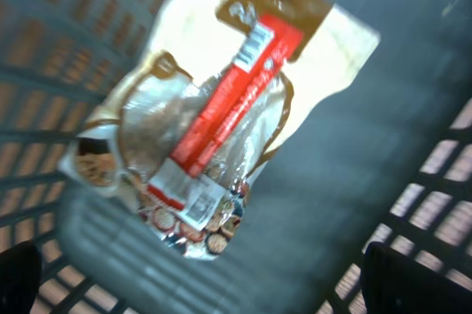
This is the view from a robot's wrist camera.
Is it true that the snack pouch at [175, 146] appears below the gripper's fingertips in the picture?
no
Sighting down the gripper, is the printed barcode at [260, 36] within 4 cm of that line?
no
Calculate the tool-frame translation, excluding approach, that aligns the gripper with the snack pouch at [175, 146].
1.6 cm left; 2.4 cm down
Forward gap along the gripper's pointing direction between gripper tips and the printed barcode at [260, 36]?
16.1 cm
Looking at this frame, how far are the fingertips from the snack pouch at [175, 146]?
14.1 cm
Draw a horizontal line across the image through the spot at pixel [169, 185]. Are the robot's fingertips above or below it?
below
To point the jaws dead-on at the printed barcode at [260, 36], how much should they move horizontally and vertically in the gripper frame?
4.6 cm right; 5.2 cm up
